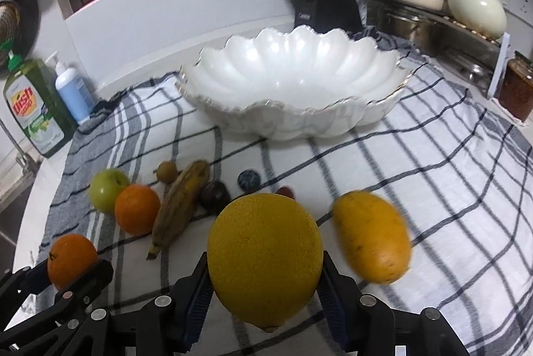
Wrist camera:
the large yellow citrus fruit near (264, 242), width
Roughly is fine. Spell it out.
Five centimetres
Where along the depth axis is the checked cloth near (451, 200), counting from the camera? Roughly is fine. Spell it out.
Seventeen centimetres
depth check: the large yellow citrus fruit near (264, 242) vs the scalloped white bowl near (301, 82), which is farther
The scalloped white bowl
